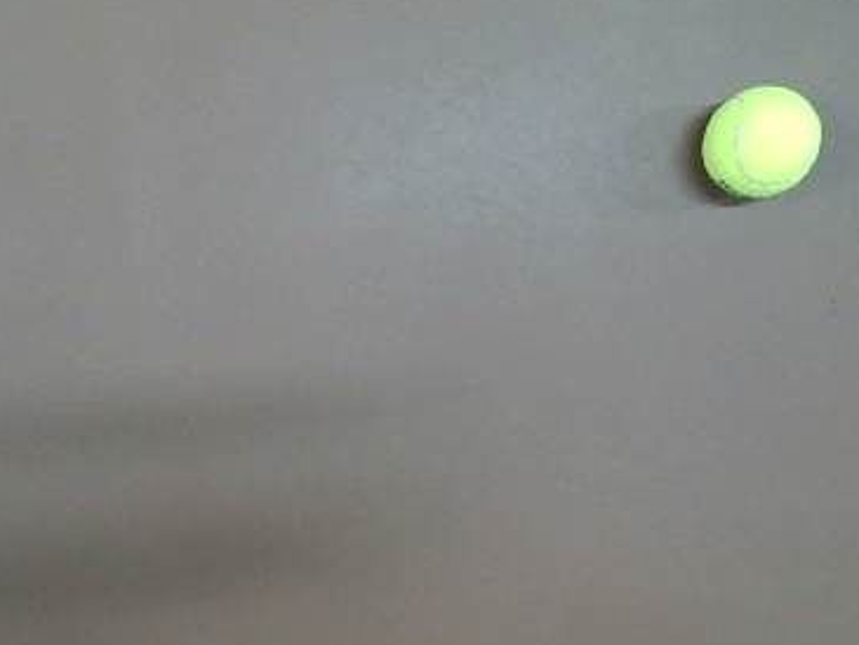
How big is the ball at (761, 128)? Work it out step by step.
True size ≈ 6.4 cm
Edges: (761, 85), (761, 196)
Apparent size = 196 - 85 = 111 px
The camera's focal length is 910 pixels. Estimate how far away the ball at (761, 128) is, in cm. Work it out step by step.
Depth = focal length × true size / apparent size = 910 × 6.4 / 111 = 52.5 cm
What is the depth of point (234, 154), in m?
0.601
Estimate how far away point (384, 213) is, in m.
0.606
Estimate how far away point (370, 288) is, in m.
0.616
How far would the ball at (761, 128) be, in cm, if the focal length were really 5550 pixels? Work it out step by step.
Depth = focal length × true size / apparent size = 5550 × 6.4 / 111 = 320.0 cm
